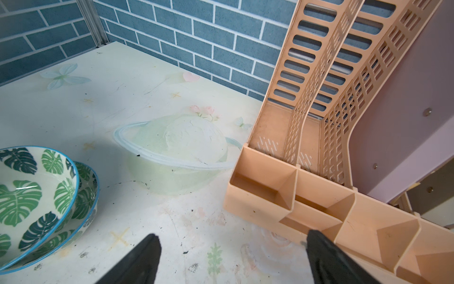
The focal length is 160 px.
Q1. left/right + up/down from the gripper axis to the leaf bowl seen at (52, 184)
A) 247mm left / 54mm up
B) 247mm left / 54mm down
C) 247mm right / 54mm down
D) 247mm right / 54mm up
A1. B

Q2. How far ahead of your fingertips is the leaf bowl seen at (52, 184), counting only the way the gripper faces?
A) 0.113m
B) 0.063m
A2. A

